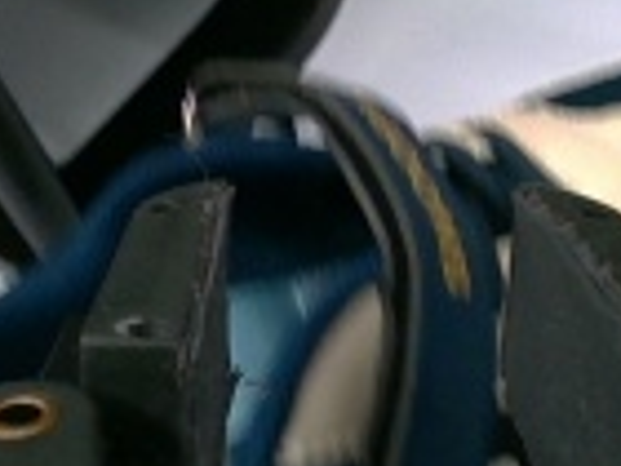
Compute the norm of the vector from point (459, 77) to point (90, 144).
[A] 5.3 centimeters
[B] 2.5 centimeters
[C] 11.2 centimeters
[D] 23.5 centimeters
[C] 11.2 centimeters
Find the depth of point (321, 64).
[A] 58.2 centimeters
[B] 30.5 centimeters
[B] 30.5 centimeters
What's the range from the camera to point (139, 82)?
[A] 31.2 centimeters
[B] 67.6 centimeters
[A] 31.2 centimeters
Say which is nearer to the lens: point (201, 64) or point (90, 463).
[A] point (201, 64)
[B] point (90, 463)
[B] point (90, 463)
